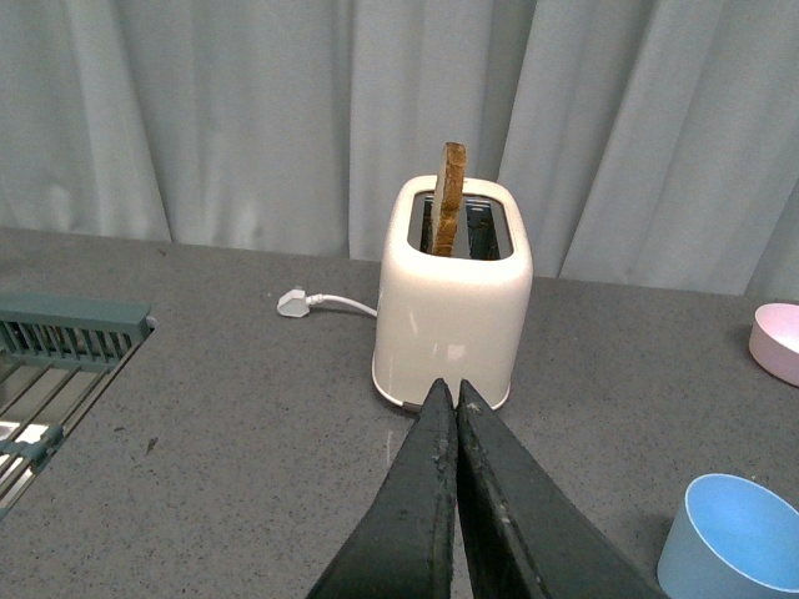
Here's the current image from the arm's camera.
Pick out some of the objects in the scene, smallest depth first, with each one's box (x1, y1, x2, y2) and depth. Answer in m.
- blue cup: [658, 474, 799, 599], 0.348 m
- brown bread slice: [431, 142, 467, 257], 0.385 m
- white toaster: [372, 176, 533, 409], 0.406 m
- green dish rack: [0, 293, 151, 519], 0.600 m

